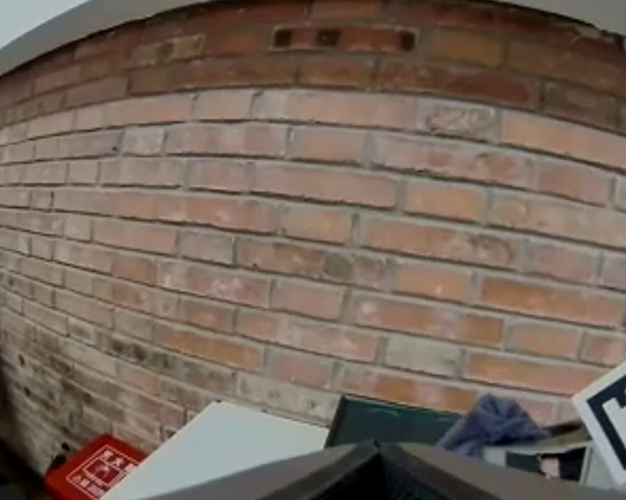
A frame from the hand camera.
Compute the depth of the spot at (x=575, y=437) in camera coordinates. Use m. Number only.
0.15
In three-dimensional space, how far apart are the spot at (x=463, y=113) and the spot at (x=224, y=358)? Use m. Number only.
0.55
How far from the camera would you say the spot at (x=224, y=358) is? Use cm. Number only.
56
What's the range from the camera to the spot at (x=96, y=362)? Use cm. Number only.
68
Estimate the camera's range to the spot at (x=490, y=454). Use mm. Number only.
212
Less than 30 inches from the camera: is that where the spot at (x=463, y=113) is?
Yes.
